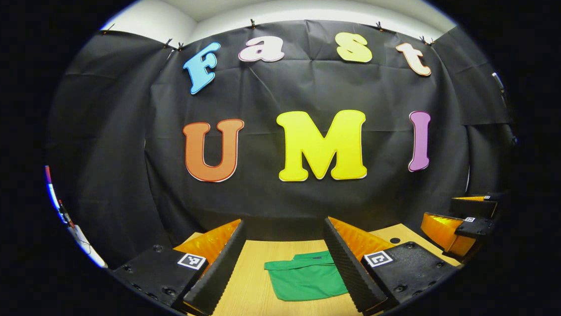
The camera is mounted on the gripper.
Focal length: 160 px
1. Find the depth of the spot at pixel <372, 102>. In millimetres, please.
Approximately 495 millimetres
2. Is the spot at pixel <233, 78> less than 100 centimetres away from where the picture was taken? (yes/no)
Yes
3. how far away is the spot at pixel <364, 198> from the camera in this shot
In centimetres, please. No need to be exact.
Approximately 55 centimetres
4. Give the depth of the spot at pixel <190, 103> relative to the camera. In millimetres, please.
Approximately 560 millimetres
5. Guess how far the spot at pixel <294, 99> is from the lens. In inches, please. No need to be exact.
Approximately 20 inches
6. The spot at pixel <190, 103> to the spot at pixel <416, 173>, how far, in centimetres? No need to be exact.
Approximately 105 centimetres
